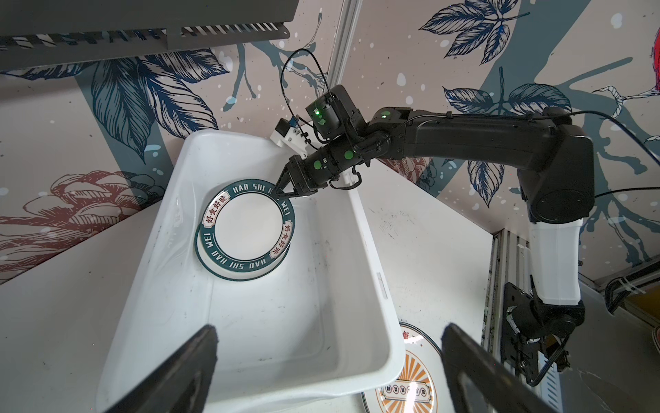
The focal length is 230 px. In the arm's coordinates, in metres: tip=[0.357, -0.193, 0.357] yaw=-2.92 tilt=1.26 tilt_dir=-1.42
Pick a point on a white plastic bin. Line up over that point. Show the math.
White plastic bin: at (310, 339)
Where the gripper would land: (283, 402)
Error right in the image ~ 0.048 m
Error up in the image ~ 0.097 m
Image right, in the arm's axes = (cos(yaw), sin(yaw)) = (cos(-2.92), sin(-2.92)) = (-0.976, -0.220)
Image up, in the arm's axes = (-sin(yaw), cos(yaw)) = (0.220, -0.976)
Move = error right * image right + error up * image up = 0.048 * (-0.976, -0.220) + 0.097 * (0.220, -0.976) = (-0.026, -0.105) m
New position = tip + move = (0.357, -0.193) + (-0.026, -0.105) = (0.331, -0.298) m
Distance to move = sqrt((-0.026)**2 + (-0.105)**2) = 0.108 m
Already lined up (within 0.02 m)? 0.108 >= 0.02, so no
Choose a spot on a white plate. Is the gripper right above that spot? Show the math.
White plate: at (244, 234)
Where the gripper would land: (283, 402)
Error right in the image ~ -0.100 m
Error up in the image ~ 0.256 m
Image right, in the arm's axes = (cos(yaw), sin(yaw)) = (cos(-2.92), sin(-2.92)) = (-0.976, -0.220)
Image up, in the arm's axes = (-sin(yaw), cos(yaw)) = (0.220, -0.976)
Move = error right * image right + error up * image up = -0.100 * (-0.976, -0.220) + 0.256 * (0.220, -0.976) = (0.154, -0.228) m
New position = tip + move = (0.357, -0.193) + (0.154, -0.228) = (0.511, -0.421) m
Distance to move = sqrt(0.154**2 + (-0.228)**2) = 0.275 m
Lined up (within 0.02 m)? 0.275 >= 0.02, so no
